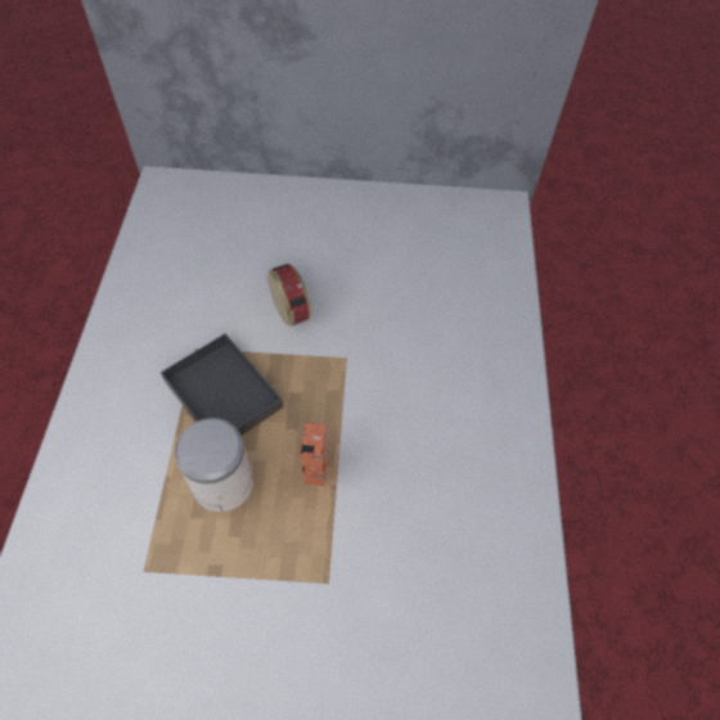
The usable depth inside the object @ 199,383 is 2.1 cm.
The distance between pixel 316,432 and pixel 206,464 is 12.7 cm.
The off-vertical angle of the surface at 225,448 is 90 degrees.
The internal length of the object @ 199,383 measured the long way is 13.0 cm.
